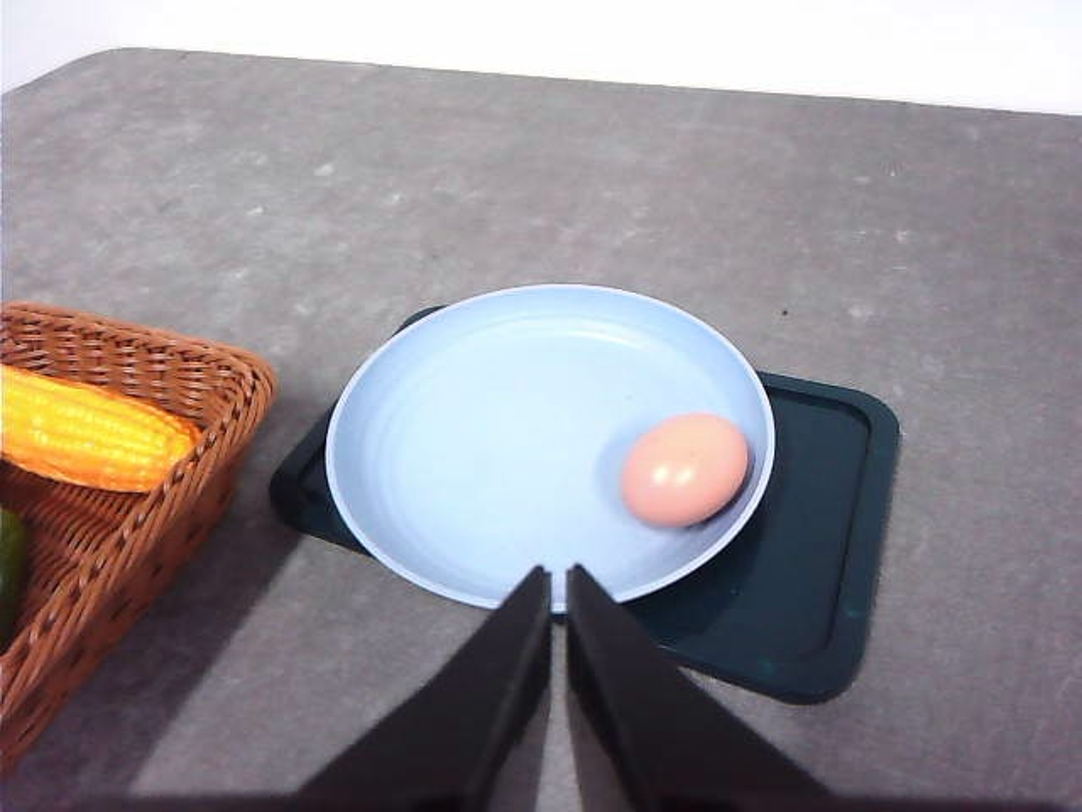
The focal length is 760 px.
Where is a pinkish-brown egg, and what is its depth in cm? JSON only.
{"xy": [685, 467], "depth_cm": 30.1}
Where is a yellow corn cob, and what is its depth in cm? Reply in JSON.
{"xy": [85, 432], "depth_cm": 33.0}
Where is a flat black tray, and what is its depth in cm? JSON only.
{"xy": [827, 525], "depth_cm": 32.4}
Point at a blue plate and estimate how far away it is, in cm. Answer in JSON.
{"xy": [489, 440], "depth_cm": 36.5}
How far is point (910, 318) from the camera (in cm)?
42.0
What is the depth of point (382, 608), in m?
0.315
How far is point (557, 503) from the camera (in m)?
0.338
